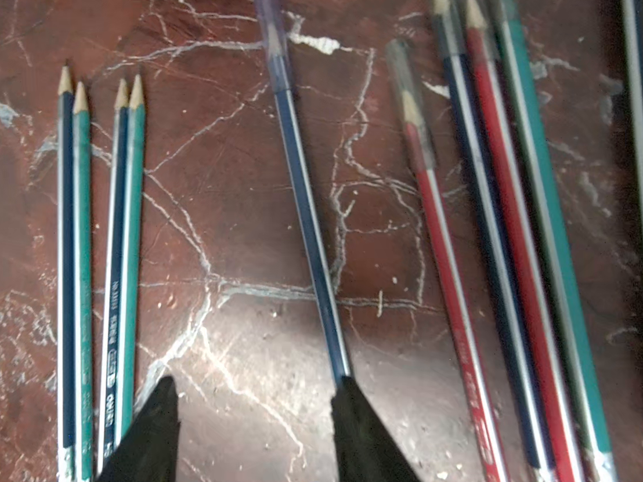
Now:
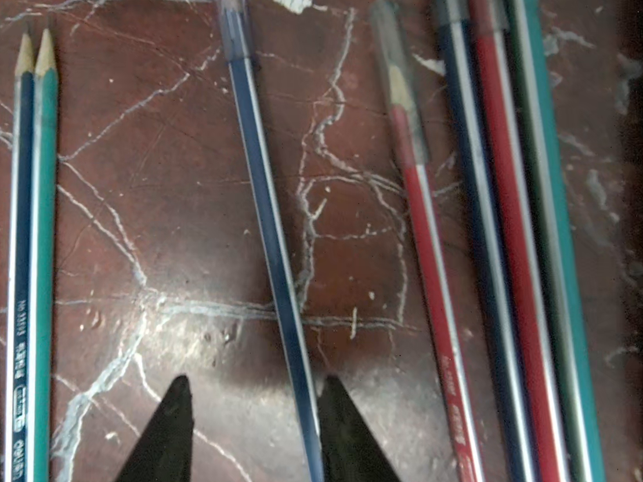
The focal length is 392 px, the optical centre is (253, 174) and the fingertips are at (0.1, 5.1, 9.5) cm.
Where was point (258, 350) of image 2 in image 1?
[301, 325]
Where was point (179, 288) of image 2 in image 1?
[235, 273]
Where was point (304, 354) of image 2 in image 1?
[339, 330]
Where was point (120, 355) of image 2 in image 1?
[190, 328]
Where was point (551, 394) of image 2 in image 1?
[555, 366]
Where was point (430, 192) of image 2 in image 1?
[440, 193]
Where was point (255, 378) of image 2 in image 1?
[299, 348]
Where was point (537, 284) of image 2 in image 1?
[536, 270]
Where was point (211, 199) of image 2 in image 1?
[261, 201]
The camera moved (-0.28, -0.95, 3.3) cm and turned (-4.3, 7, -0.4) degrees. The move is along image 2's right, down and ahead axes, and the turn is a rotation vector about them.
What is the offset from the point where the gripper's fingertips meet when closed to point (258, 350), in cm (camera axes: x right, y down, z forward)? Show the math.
Match in image 1: (301, 325)
Lens distortion: small
Corrected for the turn = (301, 325) rotated by (4.3, -7, 0.4) degrees = (251, 291)
Shift in y = 291 - 350 = -59 px
Pixels from centre = 291 - 174 = 117 px
Depth = (focal length · move down - pixels from centre · move ahead) / shift = (392 · (-0.95) - 117 · 3.3) / (-59) = (-372.4 - 386.1) / (-59) = -758.5 / (-59) = 12.9 cm
Right of the camera ≈ 0.2 cm
Down from the camera ≈ 5.4 cm
From the fingertips = (right, down, depth) - fingertips = (0.2, 5.4, 12.9) - (0.1, 5.1, 9.5) = (0.1, 0.3, 3.4) cm
Between the fingers? no
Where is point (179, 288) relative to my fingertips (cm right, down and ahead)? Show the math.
Match in image 1: (235, 273)
Lens distortion: small
Corrected for the turn = (235, 273) rotated by (4.3, -7, 0.4) degrees = (187, 243)
Shift in y = 243 - 288 = -45 px
Pixels from centre = 243 - 174 = 69 px
Depth = (focal length · move down - pixels from centre · move ahead) / shift = (392 · (-0.95) - 69 · 3.3) / (-45) = (-372.4 - 227.7) / (-45) = -600.1 / (-45) = 13.3 cm
Right of the camera ≈ -2.5 cm
Down from the camera ≈ 3.6 cm
From the fingertips = (right, down, depth) - fingertips = (-2.5, 3.6, 13.3) - (0.1, 5.1, 9.5) = (-2.6, -1.5, 3.8) cm
Between the fingers? no
